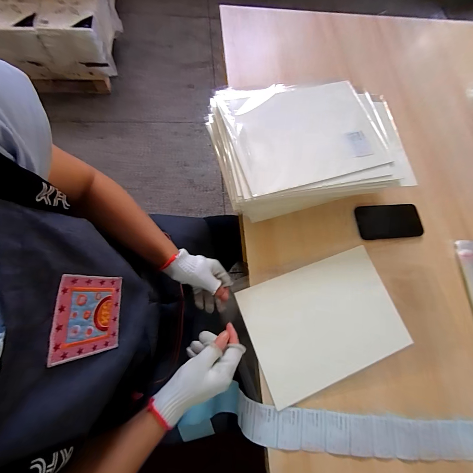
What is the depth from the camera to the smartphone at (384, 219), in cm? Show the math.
Edges: (356, 224), (420, 219)
True size across the view ≈ 14.2 cm
Size in pixels = √((420 − 356)² + (224 − 219)²) = 64 px
Focal length ≈ 240 px
Distance from the camera = focal length × true size / size in pixels = 240 × 14.2 / 64 = 53.2 cm
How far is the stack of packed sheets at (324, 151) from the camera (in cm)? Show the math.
Edges: (218, 160), (393, 119)
True size across the view ≈ 37.6 cm
Size in pixels = √((393 − 218)² + (160 − 119)²) = 180 px
Distance from the camera = focal length × true size / size in pixels = 240 × 37.6 / 180 = 50.1 cm
